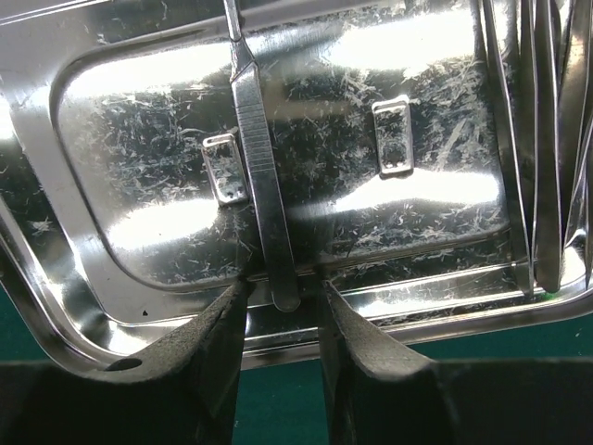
the surface at x=307, y=112 depth estimate = 122mm
the surface at x=16, y=33 depth estimate = 114mm
the surface at x=485, y=331 depth estimate = 152mm
